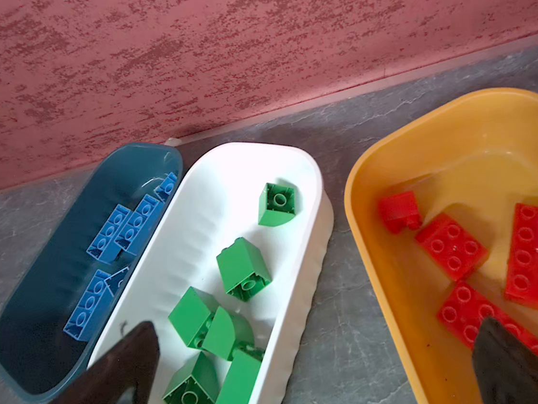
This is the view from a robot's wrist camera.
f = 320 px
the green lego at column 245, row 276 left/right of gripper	left
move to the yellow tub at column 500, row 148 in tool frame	16.6 centimeters right / 3.2 centimeters down / 18.9 centimeters forward
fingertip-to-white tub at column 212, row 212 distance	29.0 centimeters
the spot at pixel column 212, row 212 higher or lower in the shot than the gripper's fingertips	higher
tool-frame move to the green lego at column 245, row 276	5.6 centimeters left / 12.9 centimeters down / 15.0 centimeters forward
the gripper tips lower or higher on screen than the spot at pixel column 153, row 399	higher
